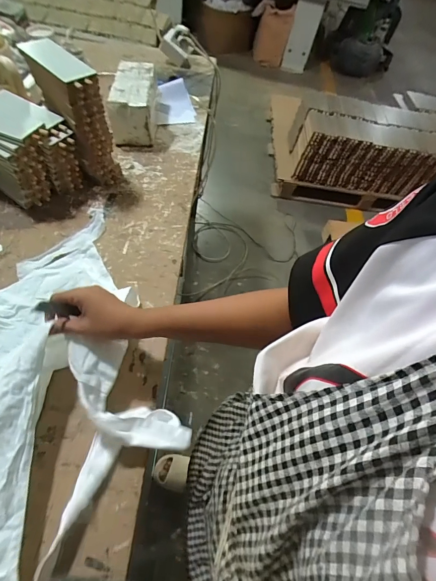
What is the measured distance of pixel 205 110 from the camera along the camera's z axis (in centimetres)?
107.0

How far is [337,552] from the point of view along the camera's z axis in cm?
18.3

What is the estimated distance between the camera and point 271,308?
1.448ft

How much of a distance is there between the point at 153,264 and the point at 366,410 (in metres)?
0.533

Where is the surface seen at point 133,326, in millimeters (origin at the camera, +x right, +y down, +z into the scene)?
(-113, 48, 459)

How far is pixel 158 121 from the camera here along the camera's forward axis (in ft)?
3.305

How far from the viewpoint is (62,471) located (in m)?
0.461

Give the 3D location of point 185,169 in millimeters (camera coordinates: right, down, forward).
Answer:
(-82, -309, 874)

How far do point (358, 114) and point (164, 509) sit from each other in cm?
227.6

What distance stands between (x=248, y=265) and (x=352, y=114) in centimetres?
116.9

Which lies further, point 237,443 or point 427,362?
point 237,443

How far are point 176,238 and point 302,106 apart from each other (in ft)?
6.356

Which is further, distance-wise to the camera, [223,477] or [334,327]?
[223,477]

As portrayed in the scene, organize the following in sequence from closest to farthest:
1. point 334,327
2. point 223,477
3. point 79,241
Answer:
point 334,327 < point 223,477 < point 79,241

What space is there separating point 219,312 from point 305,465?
9.79 inches

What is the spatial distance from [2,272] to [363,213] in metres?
2.199

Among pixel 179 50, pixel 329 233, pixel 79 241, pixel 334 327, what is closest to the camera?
pixel 334 327

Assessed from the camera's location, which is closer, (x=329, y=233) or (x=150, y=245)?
(x=150, y=245)

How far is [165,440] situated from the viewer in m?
0.465

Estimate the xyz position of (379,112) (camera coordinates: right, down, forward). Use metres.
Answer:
(1.010, -1.112, 2.134)

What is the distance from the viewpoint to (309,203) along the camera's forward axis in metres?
2.236

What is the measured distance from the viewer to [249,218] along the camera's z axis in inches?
83.16

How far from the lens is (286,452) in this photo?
249 millimetres
